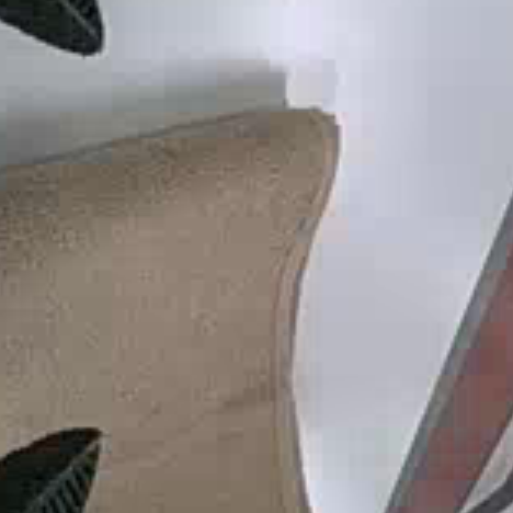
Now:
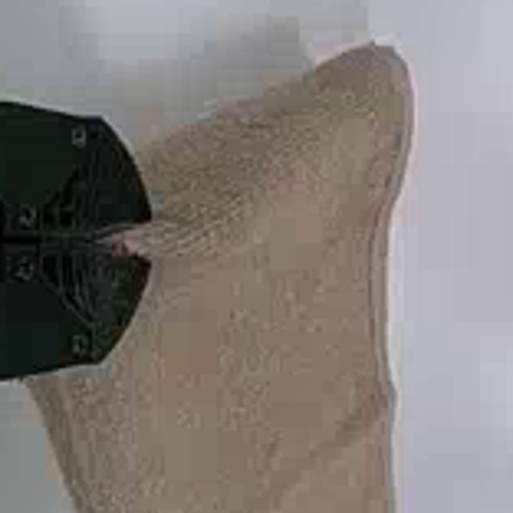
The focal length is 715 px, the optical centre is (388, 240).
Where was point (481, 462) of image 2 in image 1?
[347, 455]
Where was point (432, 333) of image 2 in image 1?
[327, 378]
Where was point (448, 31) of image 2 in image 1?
[410, 180]
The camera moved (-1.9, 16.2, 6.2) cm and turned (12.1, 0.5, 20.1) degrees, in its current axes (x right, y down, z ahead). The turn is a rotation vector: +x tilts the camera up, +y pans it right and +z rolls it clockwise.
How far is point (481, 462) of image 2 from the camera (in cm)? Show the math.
Match in image 1: (347, 455)
Lens distortion: small
With the camera's turn undone = (347, 455) rotated by (-12.1, -0.5, -20.1) degrees = (448, 633)
Parallax in y = 633 - 462 = 171 px
Pixels from centre = 633 - 240 = 393 px
Depth = (focal length * move down - pixels from centre * move ahead) / parallax = (715 * 16.2 - 393 * 6.2) / 171 = (11583 - 2436.6) / 171 = 9146.4 / 171 = 53.5 cm
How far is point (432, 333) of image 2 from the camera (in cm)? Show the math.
Match in image 1: (327, 378)
Lens distortion: small
With the camera's turn undone = (327, 378) rotated by (-12.1, -0.5, -20.1) degrees = (399, 556)
Parallax in y = 556 - 333 = 223 px
Pixels from centre = 556 - 240 = 316 px
Depth = (focal length * move down - pixels from centre * move ahead) / parallax = (715 * 16.2 - 316 * 6.2) / 223 = (11583 - 1959.2) / 223 = 9623.8 / 223 = 43.2 cm
